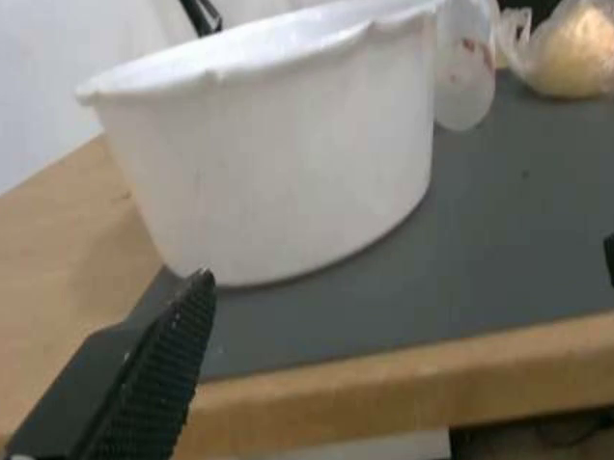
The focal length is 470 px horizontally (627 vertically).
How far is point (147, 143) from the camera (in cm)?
23.2
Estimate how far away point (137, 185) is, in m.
0.260
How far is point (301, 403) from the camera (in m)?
0.194
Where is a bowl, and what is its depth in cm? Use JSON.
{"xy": [280, 136], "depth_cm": 22.0}
